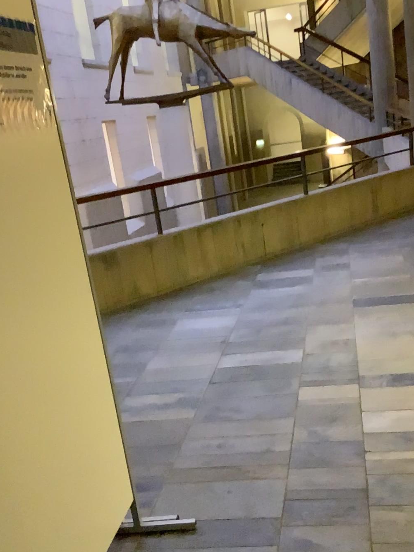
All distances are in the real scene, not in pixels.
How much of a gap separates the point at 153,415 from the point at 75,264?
4.66 feet

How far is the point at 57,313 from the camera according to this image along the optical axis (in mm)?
1932

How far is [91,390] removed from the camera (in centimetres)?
210

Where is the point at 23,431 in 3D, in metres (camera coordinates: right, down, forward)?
(-0.45, 0.39, 1.65)

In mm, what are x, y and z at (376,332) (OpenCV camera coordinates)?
(1015, 337, 3900)

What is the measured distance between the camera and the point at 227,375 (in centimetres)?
366

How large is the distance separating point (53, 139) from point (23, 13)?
0.35 metres

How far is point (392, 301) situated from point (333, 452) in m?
1.96

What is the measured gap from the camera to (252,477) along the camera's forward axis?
260 cm

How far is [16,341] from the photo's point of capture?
1671 mm

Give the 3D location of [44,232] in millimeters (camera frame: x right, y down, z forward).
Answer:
(-459, -122, 1903)

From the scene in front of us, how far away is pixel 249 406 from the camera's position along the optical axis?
3242 millimetres

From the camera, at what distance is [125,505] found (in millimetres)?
2281

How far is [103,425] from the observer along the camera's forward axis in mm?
2176

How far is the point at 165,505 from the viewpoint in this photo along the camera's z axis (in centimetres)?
248
